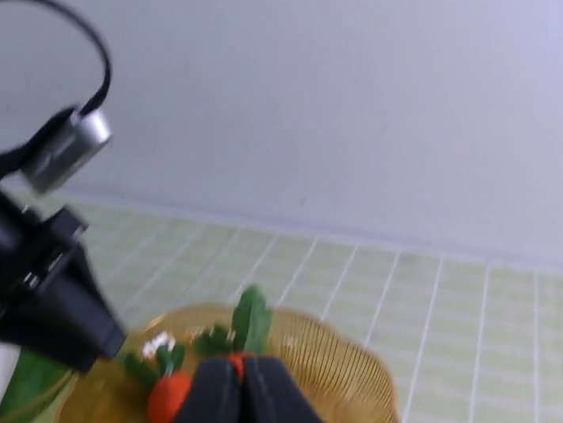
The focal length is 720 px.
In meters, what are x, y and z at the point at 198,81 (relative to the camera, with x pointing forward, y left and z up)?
(0.857, 0.100, 0.155)

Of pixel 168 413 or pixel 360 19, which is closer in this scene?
pixel 168 413

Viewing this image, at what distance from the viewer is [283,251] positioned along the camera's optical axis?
2.735ft

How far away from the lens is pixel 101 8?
2.816 feet

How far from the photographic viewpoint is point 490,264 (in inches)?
32.00

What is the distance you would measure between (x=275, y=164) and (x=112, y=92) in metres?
0.229

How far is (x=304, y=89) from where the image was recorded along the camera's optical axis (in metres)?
0.820

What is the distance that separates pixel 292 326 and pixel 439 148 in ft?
0.957

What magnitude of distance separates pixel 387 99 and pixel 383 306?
0.738 feet

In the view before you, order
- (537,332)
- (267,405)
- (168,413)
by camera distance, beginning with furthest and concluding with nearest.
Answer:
(537,332), (168,413), (267,405)

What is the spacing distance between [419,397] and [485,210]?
0.280 meters

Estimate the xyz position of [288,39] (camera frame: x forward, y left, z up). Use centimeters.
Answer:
(80.3, -0.7, 19.0)

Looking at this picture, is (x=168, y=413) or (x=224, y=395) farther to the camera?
(x=168, y=413)

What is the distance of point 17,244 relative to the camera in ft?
1.357

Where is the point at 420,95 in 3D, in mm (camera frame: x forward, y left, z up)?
(782, -146, 123)

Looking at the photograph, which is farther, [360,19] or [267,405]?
[360,19]

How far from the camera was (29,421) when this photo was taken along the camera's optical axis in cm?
55.0

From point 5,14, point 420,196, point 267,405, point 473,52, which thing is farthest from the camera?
point 5,14

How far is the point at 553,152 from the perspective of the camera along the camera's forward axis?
76.4cm

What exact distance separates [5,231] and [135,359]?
0.206 meters

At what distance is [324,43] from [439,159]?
0.582ft

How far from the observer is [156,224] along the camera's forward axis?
894mm

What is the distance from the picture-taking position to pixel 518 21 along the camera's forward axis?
2.377 feet
